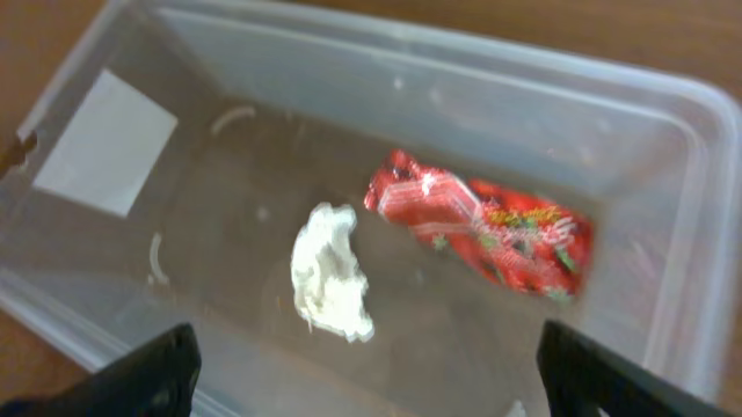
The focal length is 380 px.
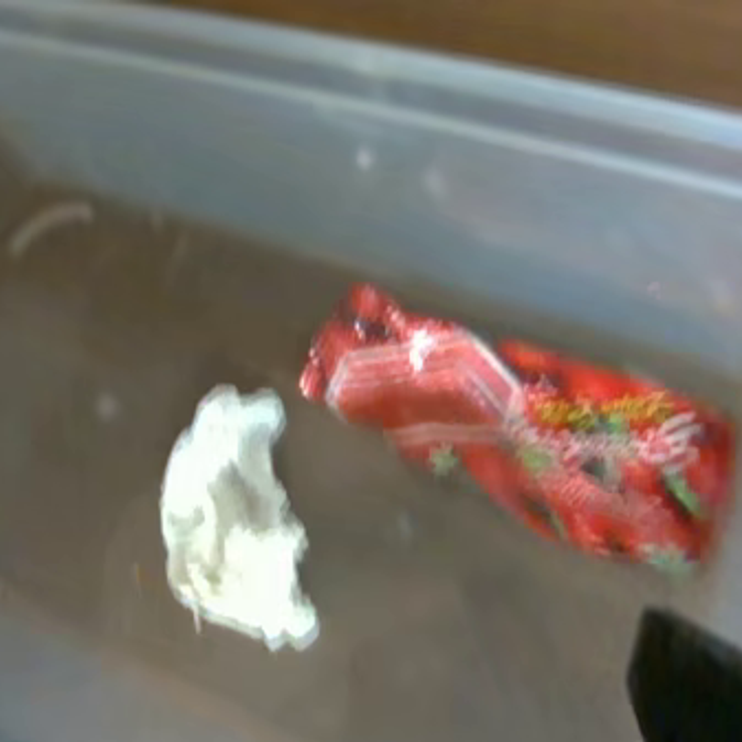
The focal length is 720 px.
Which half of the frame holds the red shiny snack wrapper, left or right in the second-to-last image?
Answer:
Right.
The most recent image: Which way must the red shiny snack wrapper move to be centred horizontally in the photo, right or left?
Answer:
Left.
